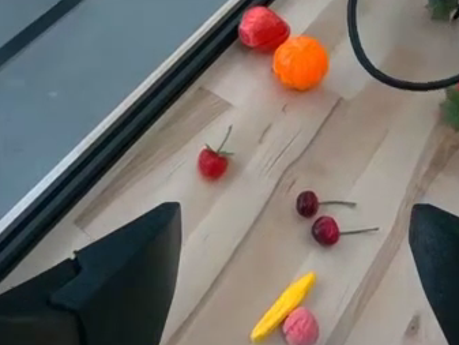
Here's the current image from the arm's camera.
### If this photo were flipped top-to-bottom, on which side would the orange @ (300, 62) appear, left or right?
right

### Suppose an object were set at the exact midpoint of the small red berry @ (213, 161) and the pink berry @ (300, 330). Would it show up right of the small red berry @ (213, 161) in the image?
yes

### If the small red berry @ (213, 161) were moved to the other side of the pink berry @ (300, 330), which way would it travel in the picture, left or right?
right

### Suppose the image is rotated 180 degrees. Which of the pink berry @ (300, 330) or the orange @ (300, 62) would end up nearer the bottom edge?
the orange

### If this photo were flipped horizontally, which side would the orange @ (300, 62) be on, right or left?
left

